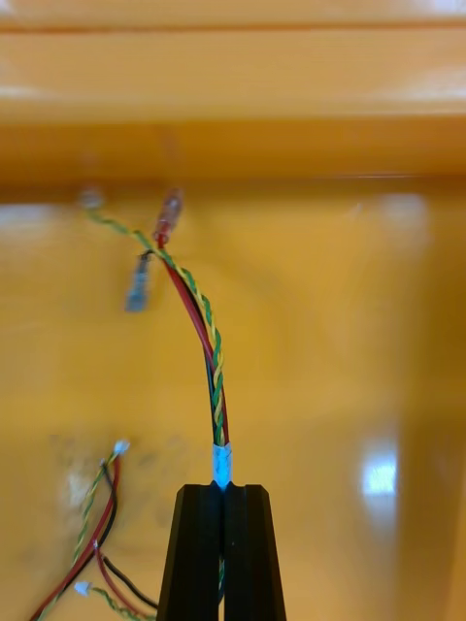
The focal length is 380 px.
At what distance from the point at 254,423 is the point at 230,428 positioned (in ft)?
0.033

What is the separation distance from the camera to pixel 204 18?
6.5 cm

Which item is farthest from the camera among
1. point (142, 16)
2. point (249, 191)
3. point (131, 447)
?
point (131, 447)

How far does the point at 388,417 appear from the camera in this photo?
0.157 meters

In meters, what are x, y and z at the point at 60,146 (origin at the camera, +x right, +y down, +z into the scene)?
(-0.037, -0.037, 0.085)

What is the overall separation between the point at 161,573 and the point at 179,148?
0.587 ft

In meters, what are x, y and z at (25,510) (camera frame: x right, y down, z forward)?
(-0.085, 0.086, 0.162)

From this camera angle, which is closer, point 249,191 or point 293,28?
point 293,28

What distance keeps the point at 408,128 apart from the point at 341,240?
63mm

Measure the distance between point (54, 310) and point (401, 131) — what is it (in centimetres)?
12.4

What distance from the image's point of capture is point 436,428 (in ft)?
0.524

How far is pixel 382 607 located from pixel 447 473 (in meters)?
0.078

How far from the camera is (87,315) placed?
142mm

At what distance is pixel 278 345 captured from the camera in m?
0.148

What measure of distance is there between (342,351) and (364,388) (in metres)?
0.019

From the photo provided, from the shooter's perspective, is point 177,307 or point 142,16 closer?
point 142,16

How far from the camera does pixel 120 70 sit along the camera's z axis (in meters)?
0.067

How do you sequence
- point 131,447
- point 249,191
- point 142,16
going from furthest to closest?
point 131,447
point 249,191
point 142,16

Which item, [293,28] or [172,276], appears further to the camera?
[172,276]

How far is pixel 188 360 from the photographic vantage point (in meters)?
0.148

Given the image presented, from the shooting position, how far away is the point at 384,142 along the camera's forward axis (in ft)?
0.288

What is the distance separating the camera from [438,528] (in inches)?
6.79

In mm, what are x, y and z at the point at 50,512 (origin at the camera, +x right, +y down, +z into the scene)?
(-74, 87, 162)
